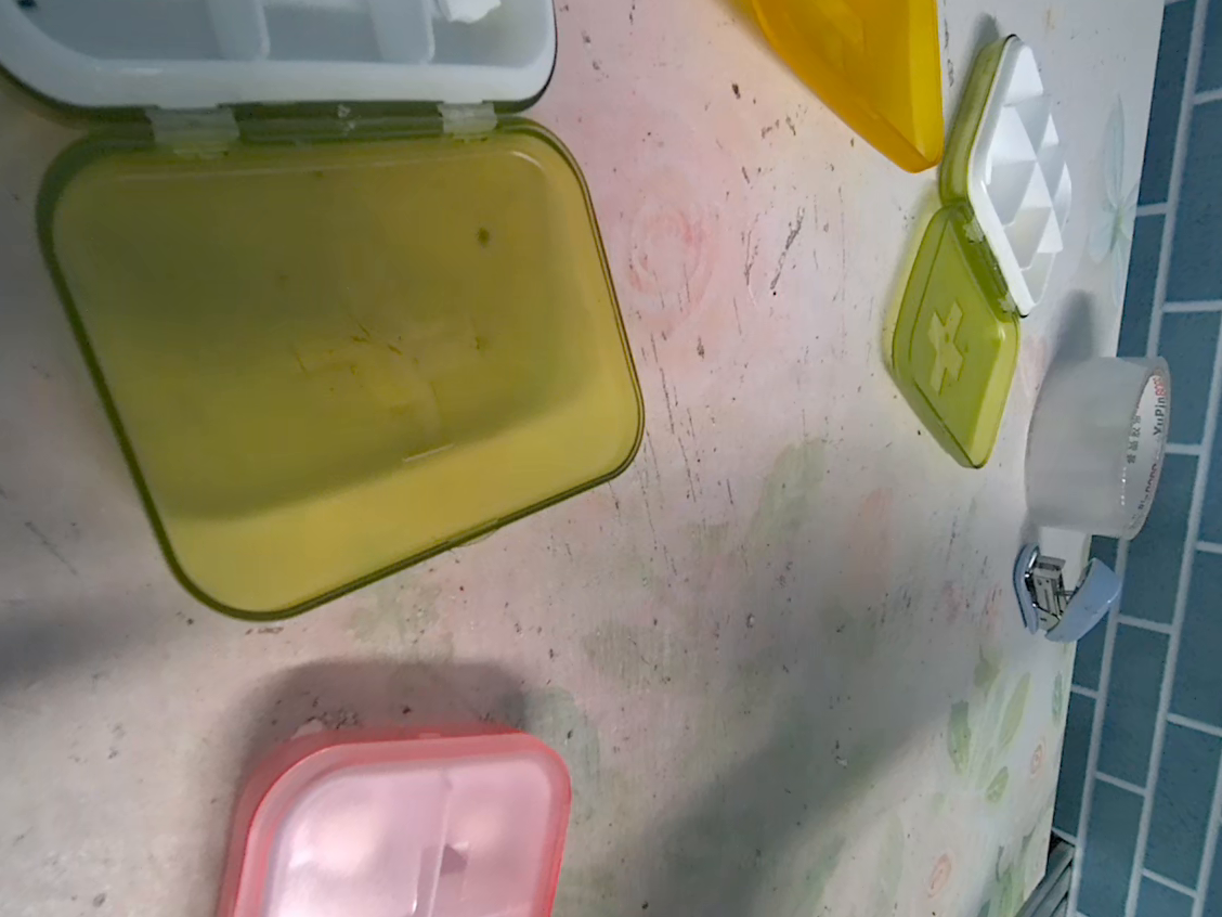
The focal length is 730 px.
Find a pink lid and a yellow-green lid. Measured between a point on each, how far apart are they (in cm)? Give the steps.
Pink lid: pixel (395, 855), depth ≈ 14.4 cm
Yellow-green lid: pixel (345, 313), depth ≈ 13.5 cm
Gap in the image plane ≈ 9.8 cm
Depth gap = 14.4 − 13.5 = 0.9 cm
Distance = √(gap in the image plane² + depth gap²) = √(9.8² + 0.9²) = 9.8 cm
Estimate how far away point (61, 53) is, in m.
0.096
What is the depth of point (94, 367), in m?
0.106
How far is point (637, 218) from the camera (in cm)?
18.4
